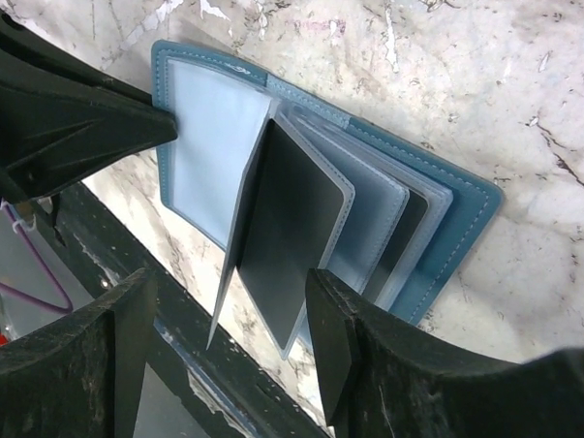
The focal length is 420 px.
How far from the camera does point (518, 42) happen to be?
0.12 m

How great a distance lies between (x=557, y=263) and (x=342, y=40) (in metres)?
0.10

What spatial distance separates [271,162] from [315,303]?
6.6 centimetres

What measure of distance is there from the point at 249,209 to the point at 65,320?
106 mm

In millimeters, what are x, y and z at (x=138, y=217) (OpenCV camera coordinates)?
(-110, -1, 289)

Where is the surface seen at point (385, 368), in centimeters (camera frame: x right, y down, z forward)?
(1.5, 2.5, 7.0)

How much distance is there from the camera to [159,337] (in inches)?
13.12

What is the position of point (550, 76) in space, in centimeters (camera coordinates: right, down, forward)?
(7.0, -3.9, 12.2)

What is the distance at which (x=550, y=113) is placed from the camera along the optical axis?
0.410 feet

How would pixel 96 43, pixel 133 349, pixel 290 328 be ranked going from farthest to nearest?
1. pixel 96 43
2. pixel 290 328
3. pixel 133 349

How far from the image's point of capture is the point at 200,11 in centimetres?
18.7

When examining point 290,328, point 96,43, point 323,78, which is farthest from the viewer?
point 96,43

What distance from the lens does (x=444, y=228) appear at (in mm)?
151

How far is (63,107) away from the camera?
0.17 m

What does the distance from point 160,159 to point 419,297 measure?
148 mm

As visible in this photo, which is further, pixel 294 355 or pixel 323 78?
pixel 294 355

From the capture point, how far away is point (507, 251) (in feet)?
0.48

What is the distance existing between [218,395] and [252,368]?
0.06m

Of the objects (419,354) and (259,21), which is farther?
(259,21)

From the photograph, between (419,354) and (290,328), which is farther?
(290,328)

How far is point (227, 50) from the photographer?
187mm

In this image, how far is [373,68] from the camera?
15.0 cm

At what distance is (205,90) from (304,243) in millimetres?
82
